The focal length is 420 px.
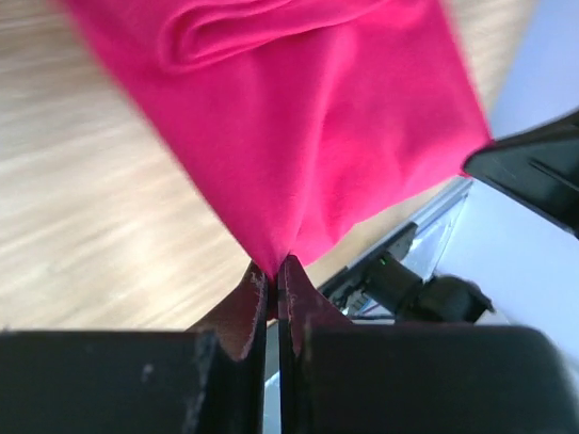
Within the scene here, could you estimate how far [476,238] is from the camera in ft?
2.613

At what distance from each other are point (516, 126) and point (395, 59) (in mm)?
519

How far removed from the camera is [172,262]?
0.288 m

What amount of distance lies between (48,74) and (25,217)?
6.9 cm

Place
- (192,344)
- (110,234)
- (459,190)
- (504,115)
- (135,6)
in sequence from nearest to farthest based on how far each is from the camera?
(192,344)
(135,6)
(110,234)
(504,115)
(459,190)

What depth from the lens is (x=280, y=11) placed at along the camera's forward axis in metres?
0.181

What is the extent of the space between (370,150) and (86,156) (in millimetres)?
139

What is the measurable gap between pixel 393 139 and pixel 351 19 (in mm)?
63

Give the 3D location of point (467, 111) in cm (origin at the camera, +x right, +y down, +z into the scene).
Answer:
(10.0, -5.9, 23.3)

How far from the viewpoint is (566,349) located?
2.461 feet

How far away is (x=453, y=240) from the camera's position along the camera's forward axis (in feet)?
2.734

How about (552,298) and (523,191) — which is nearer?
(523,191)

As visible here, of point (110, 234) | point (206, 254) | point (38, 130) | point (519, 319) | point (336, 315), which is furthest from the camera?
point (519, 319)

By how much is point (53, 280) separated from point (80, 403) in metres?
0.225

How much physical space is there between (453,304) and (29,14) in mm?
478

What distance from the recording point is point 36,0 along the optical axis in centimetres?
15.4

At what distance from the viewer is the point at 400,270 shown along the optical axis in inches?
21.55

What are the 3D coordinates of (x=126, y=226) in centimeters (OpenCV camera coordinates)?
(-9.5, 0.5, 24.2)

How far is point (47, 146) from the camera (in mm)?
186

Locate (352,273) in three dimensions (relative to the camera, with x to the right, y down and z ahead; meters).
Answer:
(0.079, 0.071, 0.529)

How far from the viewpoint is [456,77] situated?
0.768 ft

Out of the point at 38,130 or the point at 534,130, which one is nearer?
the point at 38,130

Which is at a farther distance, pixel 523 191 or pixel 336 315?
pixel 523 191
